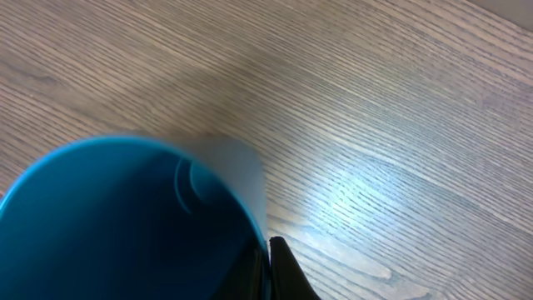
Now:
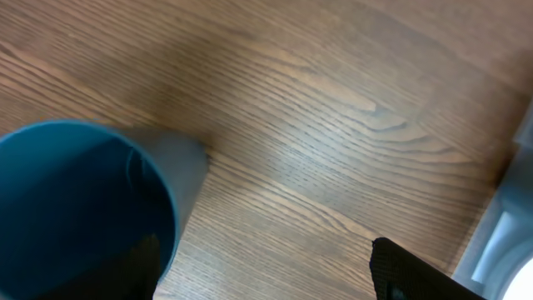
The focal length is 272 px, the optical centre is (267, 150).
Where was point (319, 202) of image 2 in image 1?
out of view
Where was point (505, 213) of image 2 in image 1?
out of view
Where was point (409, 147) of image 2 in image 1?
out of view
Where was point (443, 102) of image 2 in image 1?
[477, 271]
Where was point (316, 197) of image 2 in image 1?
out of view
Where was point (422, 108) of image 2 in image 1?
[449, 277]
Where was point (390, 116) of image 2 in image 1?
[408, 284]
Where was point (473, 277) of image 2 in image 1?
out of view
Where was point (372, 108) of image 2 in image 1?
[386, 275]
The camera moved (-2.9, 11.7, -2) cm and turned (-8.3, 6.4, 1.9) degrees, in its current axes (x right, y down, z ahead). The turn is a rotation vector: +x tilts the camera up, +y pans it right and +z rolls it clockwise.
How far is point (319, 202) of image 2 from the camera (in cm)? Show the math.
Same point in image 1: out of view, so can't triangulate
Depth ≈ 29.4 cm
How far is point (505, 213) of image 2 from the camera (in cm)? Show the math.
Same point in image 1: out of view, so can't triangulate
Depth ≈ 30.1 cm
